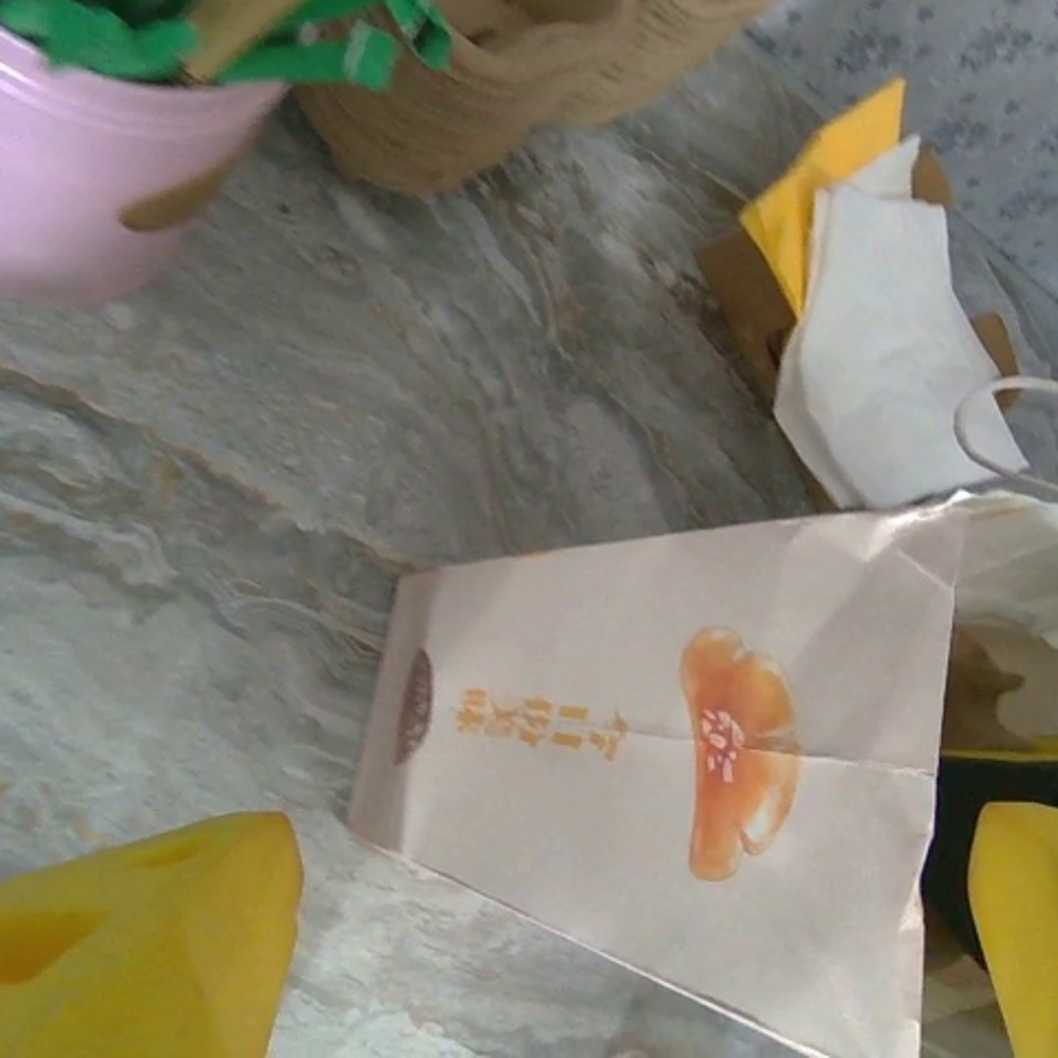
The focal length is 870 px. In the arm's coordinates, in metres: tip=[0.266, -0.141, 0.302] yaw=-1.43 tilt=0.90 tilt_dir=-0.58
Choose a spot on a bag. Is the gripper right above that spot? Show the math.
Bag: at (653, 752)
Going straight down, the gripper lands at: (125, 740)
Offset right in the picture ≈ 0.086 m
Offset up in the picture ≈ 0.003 m
Picture right, in the arm's axes = (cos(yaw), sin(yaw)) = (cos(-1.43), sin(-1.43)) = (0.140, -0.990)
Picture up, in the arm's axes = (-sin(yaw), cos(yaw)) = (0.990, 0.140)
Move = offset right · picture right + offset up · picture up = 0.086 · (0.140, -0.990) + 0.003 · (0.990, 0.140) = (0.015, -0.085) m
New position = tip + move = (0.266, -0.141) + (0.015, -0.085) = (0.281, -0.226) m
Distance to move = √(0.015² + (-0.085)²) = 0.086 m
Lined up (within 0.02 m)? 0.086 ≥ 0.02, so no
